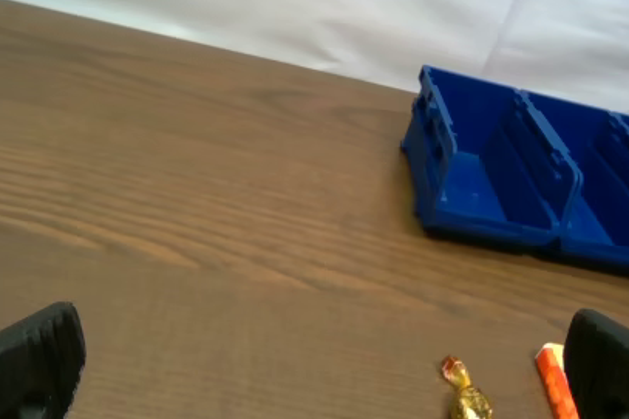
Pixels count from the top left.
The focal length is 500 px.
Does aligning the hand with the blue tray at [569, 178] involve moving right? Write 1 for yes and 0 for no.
1
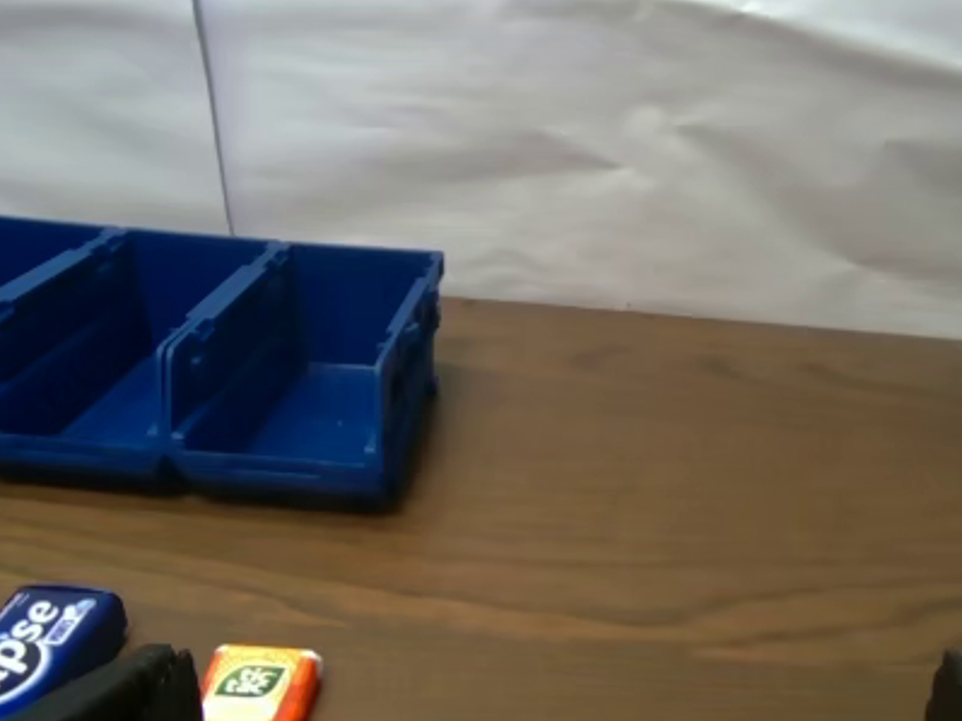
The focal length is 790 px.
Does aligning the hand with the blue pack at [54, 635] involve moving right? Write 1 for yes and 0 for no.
0
